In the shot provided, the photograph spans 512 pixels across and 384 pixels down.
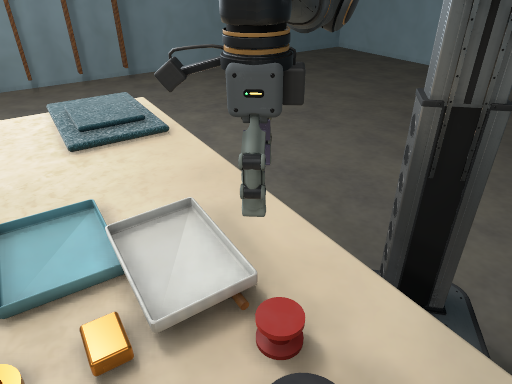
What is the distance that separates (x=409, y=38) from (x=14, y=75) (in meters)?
5.347

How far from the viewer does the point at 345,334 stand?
561 mm

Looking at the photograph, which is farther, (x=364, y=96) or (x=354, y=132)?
(x=364, y=96)

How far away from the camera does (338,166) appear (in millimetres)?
2702

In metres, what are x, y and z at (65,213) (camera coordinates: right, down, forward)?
(-0.419, 0.047, 0.831)

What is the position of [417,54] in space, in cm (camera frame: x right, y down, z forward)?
(239.5, -203.9, 560.1)

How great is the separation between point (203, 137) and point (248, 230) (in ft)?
8.205

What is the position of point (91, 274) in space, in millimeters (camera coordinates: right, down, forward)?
(-278, 140, 639)

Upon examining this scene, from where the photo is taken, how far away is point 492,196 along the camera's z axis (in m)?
2.331

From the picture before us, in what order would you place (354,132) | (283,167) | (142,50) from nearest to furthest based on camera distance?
(283,167)
(354,132)
(142,50)

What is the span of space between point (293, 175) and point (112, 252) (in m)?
1.953

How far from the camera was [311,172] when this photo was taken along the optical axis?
2626mm

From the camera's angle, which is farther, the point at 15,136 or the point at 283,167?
the point at 283,167

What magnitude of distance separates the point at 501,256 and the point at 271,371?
1.783 m

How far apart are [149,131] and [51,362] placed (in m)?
0.830

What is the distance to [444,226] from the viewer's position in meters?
1.075

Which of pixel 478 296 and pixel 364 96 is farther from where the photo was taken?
pixel 364 96

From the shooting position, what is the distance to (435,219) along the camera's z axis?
1070 mm

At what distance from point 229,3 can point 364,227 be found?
1886 mm

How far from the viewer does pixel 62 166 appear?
1053mm

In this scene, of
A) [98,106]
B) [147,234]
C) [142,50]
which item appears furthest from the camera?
[142,50]

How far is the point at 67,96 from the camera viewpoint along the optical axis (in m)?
4.271

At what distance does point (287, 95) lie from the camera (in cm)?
36.4
